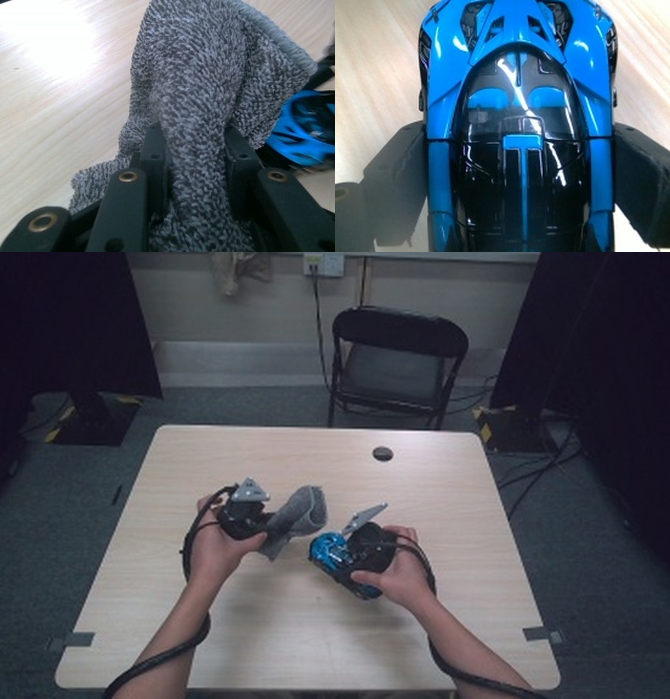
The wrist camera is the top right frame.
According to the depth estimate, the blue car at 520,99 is 0.077 metres from the camera.
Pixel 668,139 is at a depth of 0.144 metres.
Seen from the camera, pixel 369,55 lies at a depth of 0.159 metres.
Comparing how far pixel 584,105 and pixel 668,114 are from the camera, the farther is pixel 668,114.
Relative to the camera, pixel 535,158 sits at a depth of 0.071 metres.
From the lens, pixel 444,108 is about 0.078 metres away.
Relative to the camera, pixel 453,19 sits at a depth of 0.080 metres.
